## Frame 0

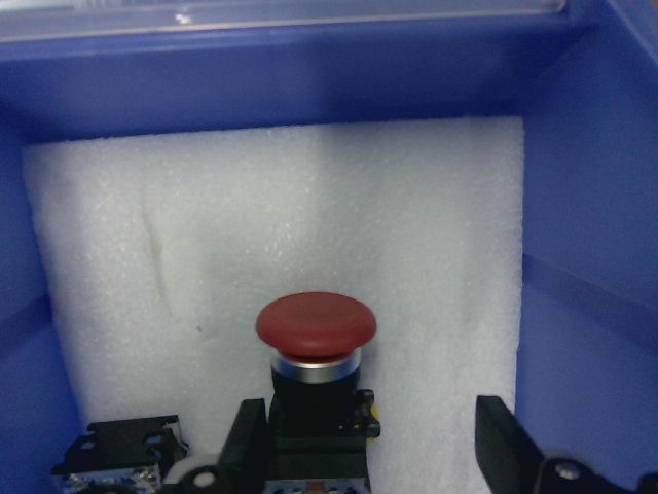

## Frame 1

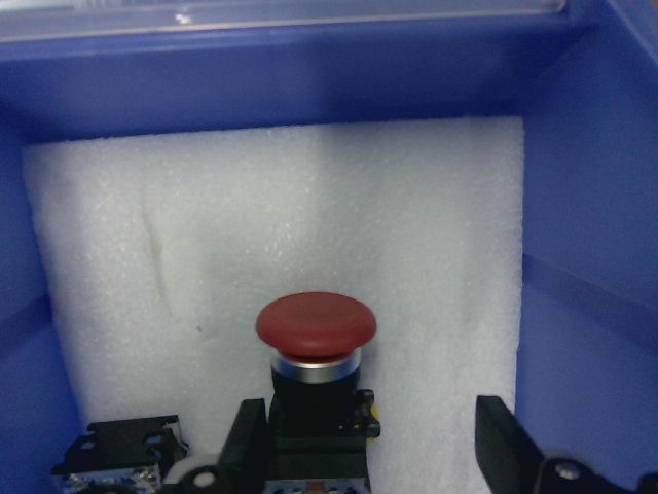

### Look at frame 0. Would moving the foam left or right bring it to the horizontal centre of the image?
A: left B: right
B: right

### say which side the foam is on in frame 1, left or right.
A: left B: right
A: left

